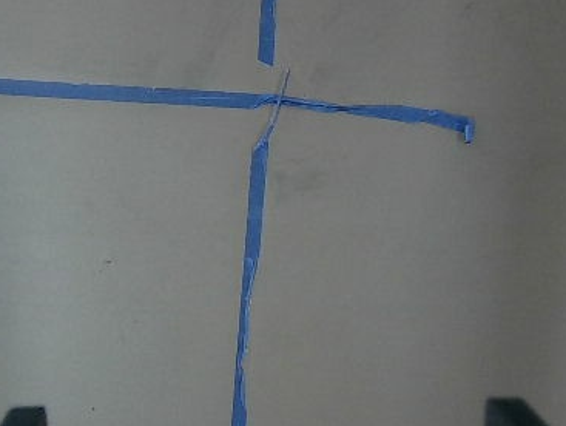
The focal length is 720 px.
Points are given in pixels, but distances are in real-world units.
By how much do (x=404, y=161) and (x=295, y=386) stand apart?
165 millimetres

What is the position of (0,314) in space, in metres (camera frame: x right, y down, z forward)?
(-0.184, 0.067, 0.457)

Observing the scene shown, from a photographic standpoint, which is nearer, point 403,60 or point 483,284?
point 403,60

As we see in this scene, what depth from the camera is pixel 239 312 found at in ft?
1.56

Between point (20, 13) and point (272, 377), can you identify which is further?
point (272, 377)

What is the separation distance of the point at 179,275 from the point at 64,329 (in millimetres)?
84

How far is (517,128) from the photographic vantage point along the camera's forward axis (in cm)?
47.1

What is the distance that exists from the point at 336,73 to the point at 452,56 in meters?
0.07

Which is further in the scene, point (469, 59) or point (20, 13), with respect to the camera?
point (469, 59)

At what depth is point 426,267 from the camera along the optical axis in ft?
1.58

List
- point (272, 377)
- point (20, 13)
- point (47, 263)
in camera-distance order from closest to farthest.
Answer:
point (20, 13) < point (47, 263) < point (272, 377)

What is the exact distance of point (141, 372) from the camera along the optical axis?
1.559 ft

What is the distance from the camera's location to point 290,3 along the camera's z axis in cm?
44.1

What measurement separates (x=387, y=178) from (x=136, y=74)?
17.3 centimetres

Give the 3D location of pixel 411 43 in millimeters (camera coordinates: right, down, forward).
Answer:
(80, -106, 453)

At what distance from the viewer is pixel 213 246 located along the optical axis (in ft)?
1.52

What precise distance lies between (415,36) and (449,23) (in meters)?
0.02

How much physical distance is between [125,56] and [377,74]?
6.24 inches

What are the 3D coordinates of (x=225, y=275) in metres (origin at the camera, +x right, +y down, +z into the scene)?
(-0.037, 0.041, 0.469)

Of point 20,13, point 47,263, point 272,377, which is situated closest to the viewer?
point 20,13

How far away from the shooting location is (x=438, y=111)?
1.522ft

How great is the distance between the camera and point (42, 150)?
1.446ft

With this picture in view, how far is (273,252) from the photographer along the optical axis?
18.49 inches
